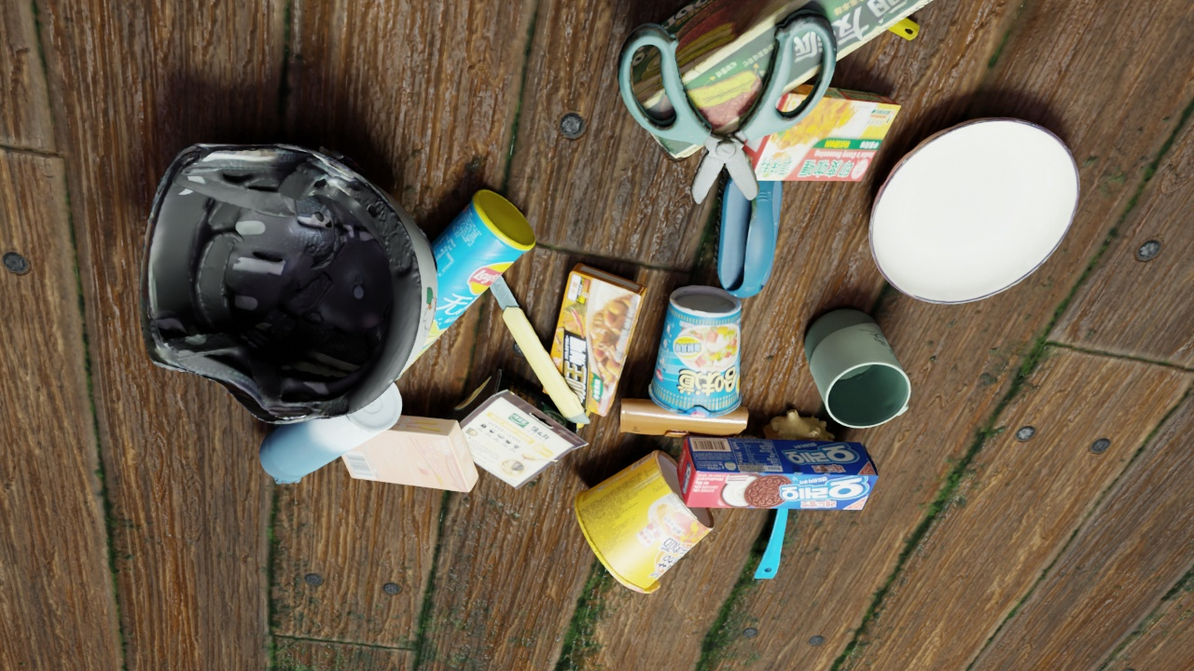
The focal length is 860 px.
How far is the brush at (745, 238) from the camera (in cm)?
79.9
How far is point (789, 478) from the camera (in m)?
0.900
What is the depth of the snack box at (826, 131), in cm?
73.1
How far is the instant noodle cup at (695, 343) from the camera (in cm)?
86.6
